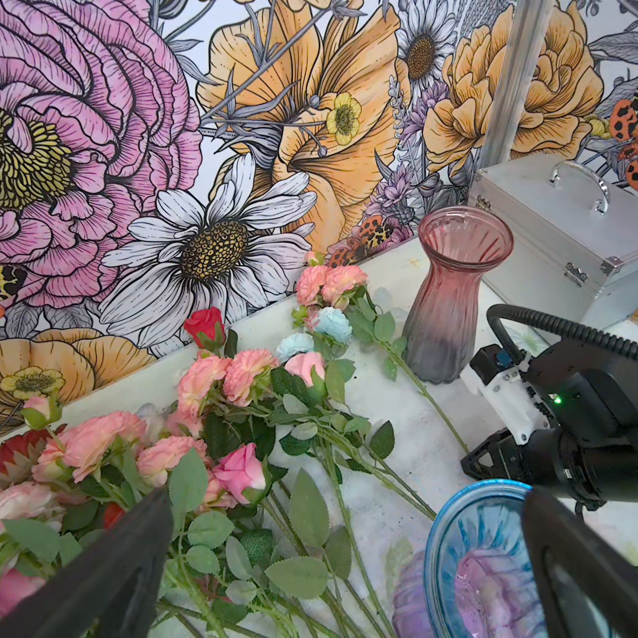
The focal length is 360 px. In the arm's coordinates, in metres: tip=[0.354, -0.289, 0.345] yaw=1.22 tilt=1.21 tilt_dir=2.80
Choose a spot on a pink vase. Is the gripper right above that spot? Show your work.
Pink vase: pixel (454, 299)
Spot straight below the gripper: (358, 618)
Gap right in the picture ≈ 0.113 m
Gap up in the picture ≈ 0.258 m
Picture right, in the arm's axes = (cos(yaw), sin(yaw)) = (cos(1.22), sin(1.22)) = (0.344, 0.939)
Picture up, in the arm's axes = (-sin(yaw), cos(yaw)) = (-0.939, 0.344)
Move = gap right × picture right + gap up × picture up = 0.113 × (0.344, 0.939) + 0.258 × (-0.939, 0.344) = (-0.203, 0.195) m
Goal = tip + move = (0.354, -0.289) + (-0.203, 0.195) = (0.151, -0.094) m
Distance to move = √((-0.203)² + 0.195²) = 0.281 m
Lined up (within 0.02 m)? 0.281 ≥ 0.02, so no
